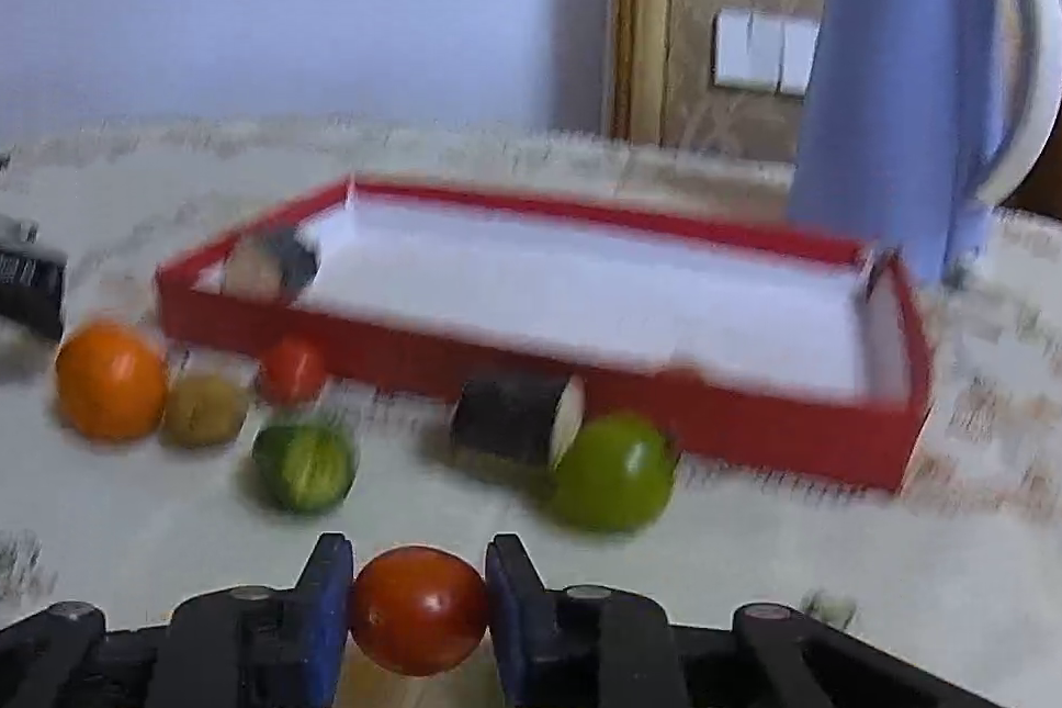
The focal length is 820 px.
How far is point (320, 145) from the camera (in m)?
0.753
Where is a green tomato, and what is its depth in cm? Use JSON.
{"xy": [611, 470], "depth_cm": 23.1}
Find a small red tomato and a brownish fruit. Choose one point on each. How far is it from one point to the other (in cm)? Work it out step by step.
Small red tomato: pixel (293, 369), depth: about 30.5 cm
Brownish fruit: pixel (203, 409), depth: about 27.4 cm
Gap in the image plane: about 3.0 cm
Depth gap = 30.5 - 27.4 = 3.1 cm
Distance = sqrt(gap in the image plane^2 + depth gap^2) = sqrt(3.0^2 + 3.1^2) = 4.3 cm
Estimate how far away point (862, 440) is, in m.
0.246
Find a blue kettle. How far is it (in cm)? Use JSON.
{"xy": [911, 89], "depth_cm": 41.4}
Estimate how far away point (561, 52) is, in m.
1.056
